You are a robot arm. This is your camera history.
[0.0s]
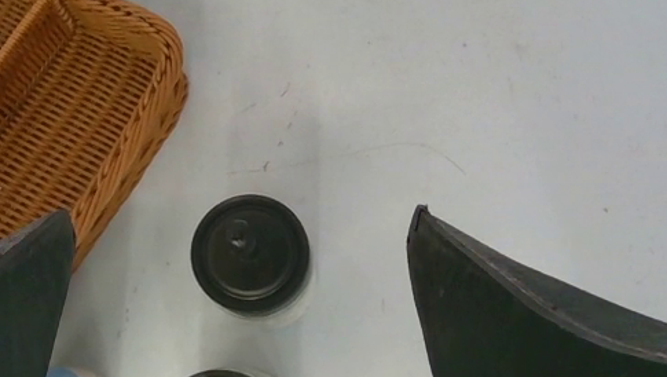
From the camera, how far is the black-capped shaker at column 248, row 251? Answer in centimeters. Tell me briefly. Somewhere near 30.2 cm.
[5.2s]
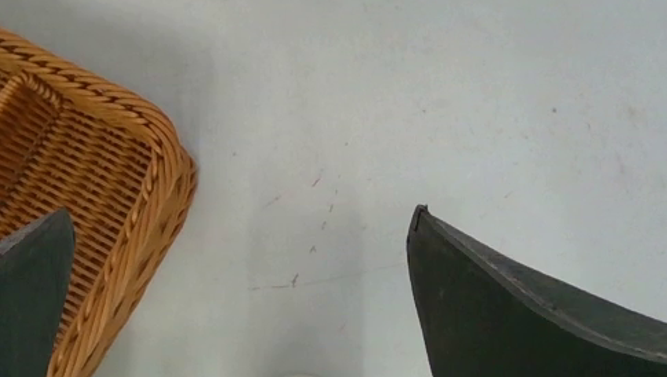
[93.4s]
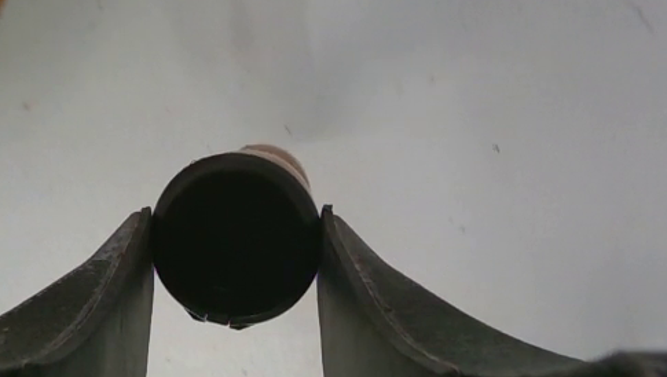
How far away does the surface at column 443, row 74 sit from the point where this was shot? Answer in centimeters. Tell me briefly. Somewhere near 30.4 cm.
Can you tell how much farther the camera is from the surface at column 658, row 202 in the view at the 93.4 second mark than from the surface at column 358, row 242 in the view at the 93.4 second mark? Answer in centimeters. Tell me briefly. 18.4 cm, approximately.
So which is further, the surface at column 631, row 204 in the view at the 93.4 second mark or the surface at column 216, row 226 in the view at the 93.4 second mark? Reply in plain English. Probably the surface at column 631, row 204 in the view at the 93.4 second mark.
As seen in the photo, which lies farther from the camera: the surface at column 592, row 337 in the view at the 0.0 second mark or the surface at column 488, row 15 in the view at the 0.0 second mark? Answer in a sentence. The surface at column 488, row 15 in the view at the 0.0 second mark is more distant.
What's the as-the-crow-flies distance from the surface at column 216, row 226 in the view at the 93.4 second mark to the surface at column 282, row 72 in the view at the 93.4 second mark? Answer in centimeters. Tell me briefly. About 18.2 cm, straight-line.
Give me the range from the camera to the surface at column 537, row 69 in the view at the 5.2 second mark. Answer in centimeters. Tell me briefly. Estimated at 36.4 cm.
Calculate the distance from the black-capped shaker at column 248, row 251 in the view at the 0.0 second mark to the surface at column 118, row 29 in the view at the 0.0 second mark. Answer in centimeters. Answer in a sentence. My estimate is 22.4 cm.
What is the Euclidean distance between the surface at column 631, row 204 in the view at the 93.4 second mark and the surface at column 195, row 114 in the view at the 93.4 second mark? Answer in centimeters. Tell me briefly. Straight line: 21.9 cm.
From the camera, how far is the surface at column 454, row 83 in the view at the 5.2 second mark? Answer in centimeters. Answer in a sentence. The surface at column 454, row 83 in the view at the 5.2 second mark sits about 36.6 cm away.
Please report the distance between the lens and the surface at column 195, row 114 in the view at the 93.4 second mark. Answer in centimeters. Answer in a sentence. I'd estimate 30.4 cm.
